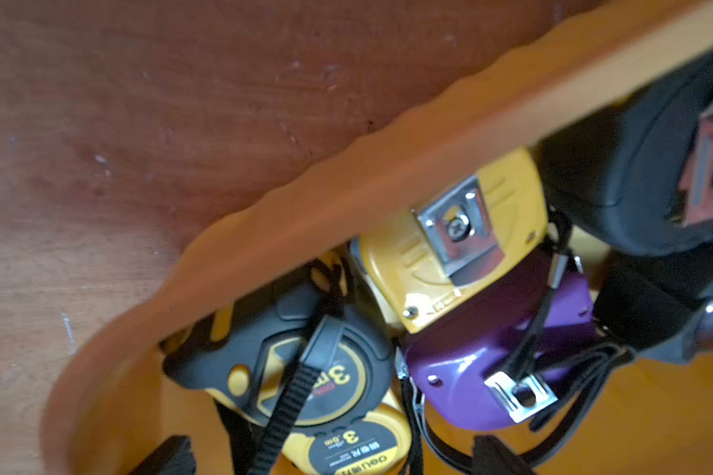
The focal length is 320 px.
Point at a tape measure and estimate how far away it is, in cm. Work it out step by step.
Pixel: (441, 249)
Edge pixels: (377, 289), (542, 195)
Size in pixels = √((542 − 377)² + (289 − 195)²) = 190 px
Physical size ≈ 6.0 cm
Depth = focal length × physical size ÷ size in pixels = 320 × 6.0 ÷ 190 = 10.1 cm
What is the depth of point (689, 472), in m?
0.124
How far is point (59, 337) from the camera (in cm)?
13.0
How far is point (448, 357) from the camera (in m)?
0.117
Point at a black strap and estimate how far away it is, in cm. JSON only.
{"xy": [415, 455], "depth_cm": 14.0}
